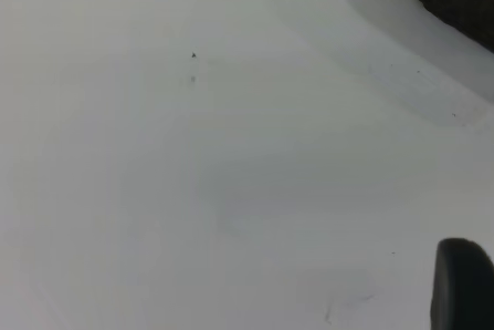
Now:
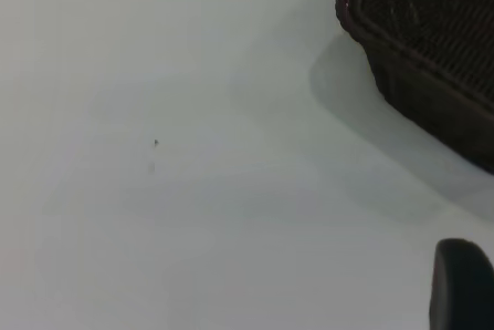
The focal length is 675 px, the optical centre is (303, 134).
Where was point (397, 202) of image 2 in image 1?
[439, 106]
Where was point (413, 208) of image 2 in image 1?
[456, 112]
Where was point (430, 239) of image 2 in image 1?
[473, 141]
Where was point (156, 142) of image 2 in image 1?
[195, 55]
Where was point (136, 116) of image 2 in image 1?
[174, 31]
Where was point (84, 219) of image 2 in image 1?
[129, 130]
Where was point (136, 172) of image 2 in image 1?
[177, 84]
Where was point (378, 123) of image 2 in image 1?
[417, 30]
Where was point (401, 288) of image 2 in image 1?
[445, 188]
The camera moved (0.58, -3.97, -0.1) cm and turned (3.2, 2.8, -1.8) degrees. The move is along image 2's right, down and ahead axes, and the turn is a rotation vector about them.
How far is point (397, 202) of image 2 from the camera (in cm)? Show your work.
Same point in image 1: (439, 106)
Lens distortion: small
With the camera's turn undone = (439, 106) rotated by (-3.2, -2.8, 1.8) degrees = (405, 148)
Parallax in y = 148 − 202 = -54 px
Pixels from centre = 148 − 134 = 14 px
Depth = (focal length × move down − pixels from centre × move ahead) / parallax = (675 × (-3.97) − 14 × (-0.1)) / (-54) = (-2679.75 − (-1.4)) / (-54) = -2678.35 / (-54) = 49.6 cm
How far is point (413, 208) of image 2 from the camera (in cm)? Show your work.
Same point in image 1: (456, 112)
Lens distortion: small
With the camera's turn undone = (456, 112) rotated by (-3.2, -2.8, 1.8) degrees = (422, 154)
Parallax in y = 154 − 208 = -54 px
Pixels from centre = 154 − 134 = 20 px
Depth = (focal length × move down − pixels from centre × move ahead) / parallax = (675 × (-3.97) − 20 × (-0.1)) / (-54) = (-2679.75 − (-2)) / (-54) = -2677.75 / (-54) = 49.6 cm
